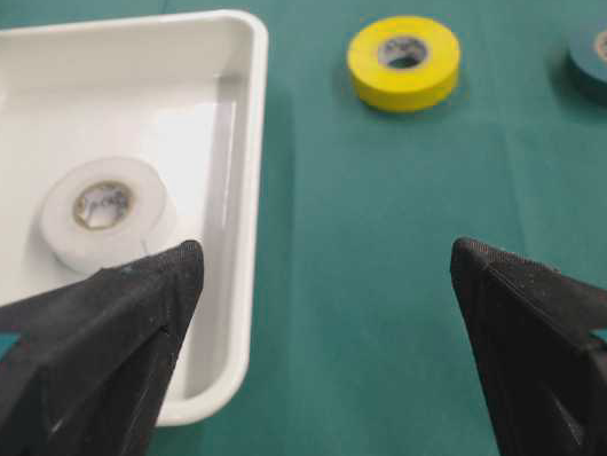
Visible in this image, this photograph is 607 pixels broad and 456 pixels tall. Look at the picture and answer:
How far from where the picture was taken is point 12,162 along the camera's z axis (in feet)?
1.656

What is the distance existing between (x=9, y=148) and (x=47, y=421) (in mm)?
459

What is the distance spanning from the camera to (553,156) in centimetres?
45.3

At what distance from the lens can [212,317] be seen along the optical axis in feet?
1.356

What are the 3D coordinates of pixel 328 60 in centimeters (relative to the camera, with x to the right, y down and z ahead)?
(1.8, -12.2, 53.1)

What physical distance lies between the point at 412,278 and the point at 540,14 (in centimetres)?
24.8

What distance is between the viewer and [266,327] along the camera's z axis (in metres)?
0.406

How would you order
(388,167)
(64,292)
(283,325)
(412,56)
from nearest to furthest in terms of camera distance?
(64,292)
(283,325)
(388,167)
(412,56)

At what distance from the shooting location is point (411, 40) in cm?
50.2

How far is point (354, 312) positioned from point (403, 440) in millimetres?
77

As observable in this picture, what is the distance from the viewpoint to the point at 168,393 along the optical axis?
0.391 m

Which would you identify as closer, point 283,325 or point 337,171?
point 283,325

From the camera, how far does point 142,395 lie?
0.135 metres

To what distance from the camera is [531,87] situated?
49.0 centimetres

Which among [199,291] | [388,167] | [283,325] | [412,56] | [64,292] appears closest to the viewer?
[64,292]

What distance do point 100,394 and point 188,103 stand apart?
40.7 cm

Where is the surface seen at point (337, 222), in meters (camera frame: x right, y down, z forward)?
(0.021, -0.003, 0.444)

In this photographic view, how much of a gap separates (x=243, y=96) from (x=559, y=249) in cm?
23.9

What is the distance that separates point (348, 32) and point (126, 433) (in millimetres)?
460

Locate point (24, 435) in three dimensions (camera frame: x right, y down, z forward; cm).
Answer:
(-3.5, 2.6, 9.2)

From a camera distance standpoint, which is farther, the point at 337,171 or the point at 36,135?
the point at 36,135

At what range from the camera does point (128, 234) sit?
1.412ft

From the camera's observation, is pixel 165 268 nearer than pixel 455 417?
Yes
